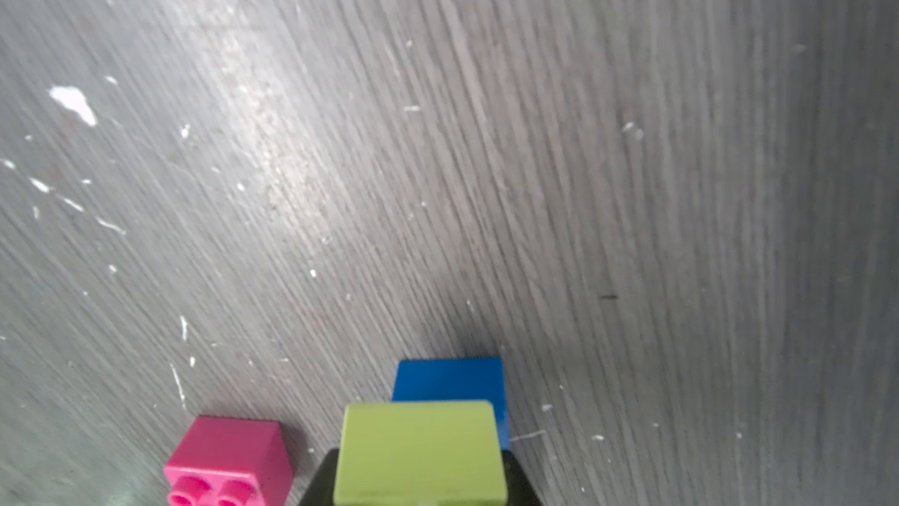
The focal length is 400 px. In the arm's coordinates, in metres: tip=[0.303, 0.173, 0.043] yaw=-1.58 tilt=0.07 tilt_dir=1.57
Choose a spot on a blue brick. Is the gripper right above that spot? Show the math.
Blue brick: pixel (448, 378)
Spot straight below the gripper: (433, 470)
Offset right in the picture ≈ 0.003 m
Offset up in the picture ≈ 0.001 m
Picture right, in the arm's axes = (cos(yaw), sin(yaw)) = (cos(-1.58), sin(-1.58)) = (-0.009, -1.000)
Picture up, in the arm's axes = (-sin(yaw), cos(yaw)) = (1.000, -0.009)
Move = offset right × picture right + offset up × picture up = 0.003 × (-0.009, -1.000) + 0.001 × (1.000, -0.009) = (0.001, -0.003) m
Target = tip + move = (0.303, 0.173) + (0.001, -0.003) = (0.304, 0.170) m
Distance to move = √(0.001² + (-0.003)²) = 0.003 m
Lined up (within 0.02 m)? 0.003 < 0.02, so yes
